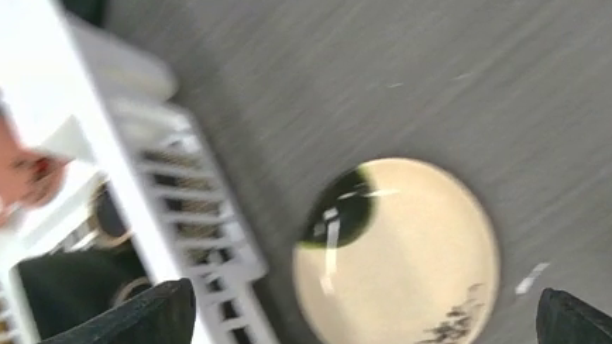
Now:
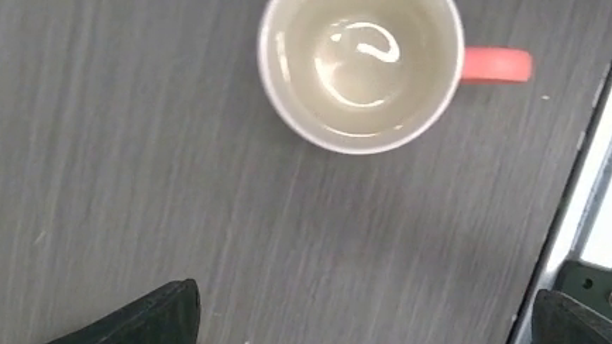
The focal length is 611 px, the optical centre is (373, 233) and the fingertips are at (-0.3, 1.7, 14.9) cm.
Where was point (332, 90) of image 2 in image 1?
out of view
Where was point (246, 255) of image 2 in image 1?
[603, 196]
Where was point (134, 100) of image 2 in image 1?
out of view
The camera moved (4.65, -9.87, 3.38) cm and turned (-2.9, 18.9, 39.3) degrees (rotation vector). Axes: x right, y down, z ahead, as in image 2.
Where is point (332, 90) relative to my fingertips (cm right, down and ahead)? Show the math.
Match in image 1: out of view, so can't triangulate
Depth by eye ≈ 34.0 cm
Right of the camera = (x - centre x) · depth / focal length = (332 - 373) · 34.0 / 611 = -2.3 cm
Down from the camera = (y - centre y) · depth / focal length = (90 - 233) · 34.0 / 611 = -8.0 cm
Offset = (right, down, depth) - fingertips = (-2.3, -8.0, 34.0) - (-0.3, 1.7, 14.9) = (-2.0, -9.7, 19.1) cm
Between the fingers? no
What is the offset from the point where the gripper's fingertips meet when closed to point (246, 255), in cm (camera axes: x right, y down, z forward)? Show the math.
Match in image 1: (603, 196)
Lens distortion: small
Without the rotation = (603, 196) rotated by (2.9, -18.9, -39.3) degrees = (326, 103)
Parallax in y = 103 - 255 = -152 px
Pixels from centre = 103 - 233 = -130 px
Depth = (focal length · move down - pixels from centre · move ahead) / parallax = (611 · (-9.87) - (-130) · 3.38) / (-152) = (-6030.57 - (-439.4)) / (-152) = -5591.17 / (-152) = 36.8 cm
Right of the camera = (x - centre x) · depth / focal length = (246 - 373) · 36.8 / 611 = -7.6 cm
Down from the camera = (y - centre y) · depth / focal length = (255 - 233) · 36.8 / 611 = 1.3 cm
Offset = (right, down, depth) - fingertips = (-7.6, 1.3, 36.8) - (-0.3, 1.7, 14.9) = (-7.3, -0.4, 21.9) cm
Between the fingers? no
